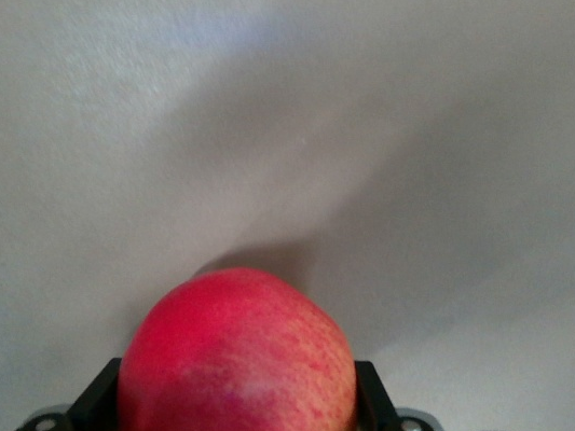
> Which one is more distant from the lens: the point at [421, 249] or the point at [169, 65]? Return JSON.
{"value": "point at [421, 249]"}
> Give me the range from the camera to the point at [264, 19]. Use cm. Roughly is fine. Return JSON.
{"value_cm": 14}
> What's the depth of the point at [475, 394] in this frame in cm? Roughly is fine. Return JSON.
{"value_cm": 19}
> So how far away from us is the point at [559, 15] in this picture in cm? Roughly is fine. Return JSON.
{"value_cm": 15}
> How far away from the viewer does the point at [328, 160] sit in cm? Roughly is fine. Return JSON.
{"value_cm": 16}
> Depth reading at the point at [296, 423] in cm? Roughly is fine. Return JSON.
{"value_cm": 11}
